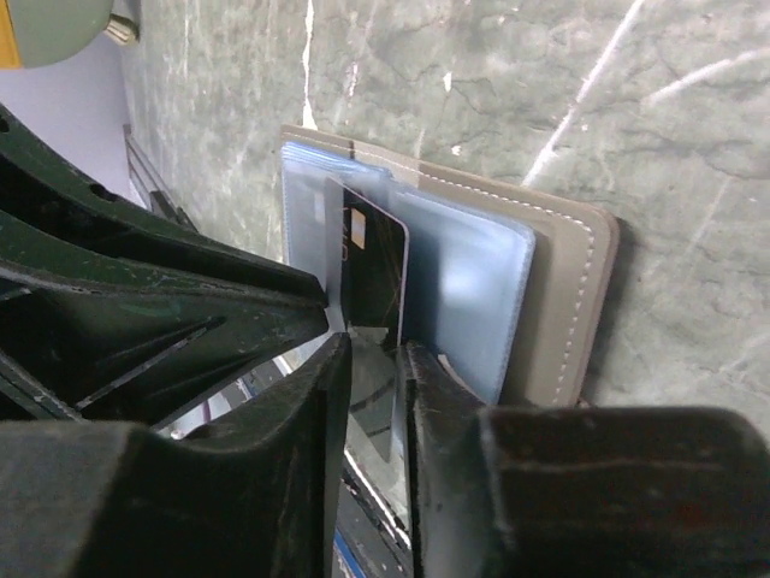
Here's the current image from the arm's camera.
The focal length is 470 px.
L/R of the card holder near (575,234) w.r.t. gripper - Right
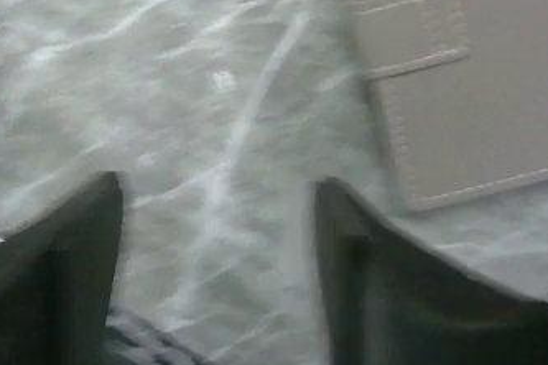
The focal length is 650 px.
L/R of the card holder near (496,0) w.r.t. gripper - Right
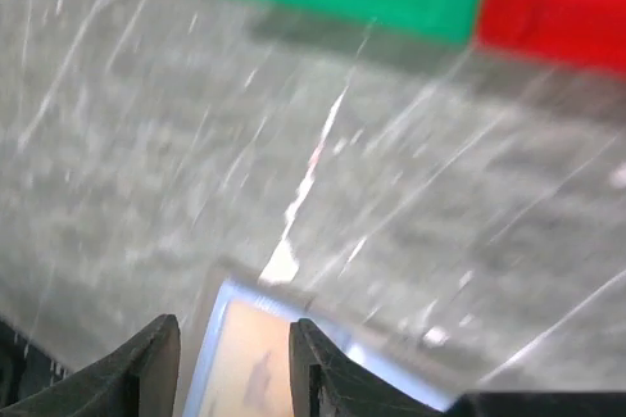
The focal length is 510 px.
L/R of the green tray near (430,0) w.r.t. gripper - Right
